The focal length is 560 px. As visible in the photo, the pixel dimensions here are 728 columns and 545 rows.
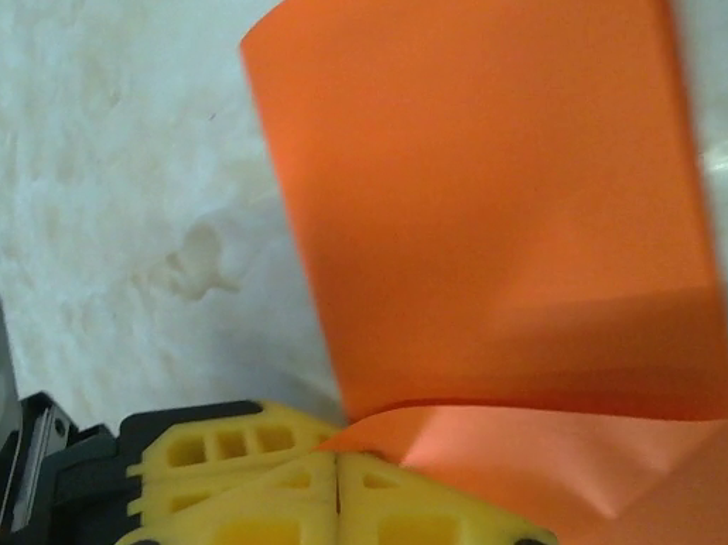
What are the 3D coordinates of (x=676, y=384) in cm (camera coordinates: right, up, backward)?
(5.7, -2.0, -10.4)

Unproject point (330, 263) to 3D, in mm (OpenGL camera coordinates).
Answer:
(-9, 3, -154)

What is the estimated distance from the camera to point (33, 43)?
0.256 m

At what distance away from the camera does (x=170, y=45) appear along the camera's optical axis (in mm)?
183

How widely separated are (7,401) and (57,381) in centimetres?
24.4

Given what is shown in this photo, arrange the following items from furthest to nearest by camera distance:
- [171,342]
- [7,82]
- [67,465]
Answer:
1. [7,82]
2. [171,342]
3. [67,465]

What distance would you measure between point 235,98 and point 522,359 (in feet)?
0.368

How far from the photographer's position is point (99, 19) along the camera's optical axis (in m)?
0.211

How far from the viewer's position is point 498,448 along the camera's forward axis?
0.124m

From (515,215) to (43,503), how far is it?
0.130 meters

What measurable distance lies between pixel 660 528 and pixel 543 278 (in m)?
0.053

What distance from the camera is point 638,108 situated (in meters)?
0.097

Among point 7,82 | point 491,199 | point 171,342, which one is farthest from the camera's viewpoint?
point 7,82

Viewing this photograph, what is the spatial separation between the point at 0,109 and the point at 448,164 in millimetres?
300

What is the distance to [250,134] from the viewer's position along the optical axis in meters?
0.167

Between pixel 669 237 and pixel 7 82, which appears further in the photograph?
pixel 7 82

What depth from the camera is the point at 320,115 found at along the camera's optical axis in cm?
14.2

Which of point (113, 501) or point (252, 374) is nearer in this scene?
point (113, 501)

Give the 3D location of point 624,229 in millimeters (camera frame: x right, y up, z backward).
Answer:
(47, 8, -103)

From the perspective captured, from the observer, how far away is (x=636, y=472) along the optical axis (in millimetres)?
109

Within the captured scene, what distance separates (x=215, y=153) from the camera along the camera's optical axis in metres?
0.180

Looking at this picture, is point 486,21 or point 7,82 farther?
point 7,82

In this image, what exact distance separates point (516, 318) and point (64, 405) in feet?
1.071
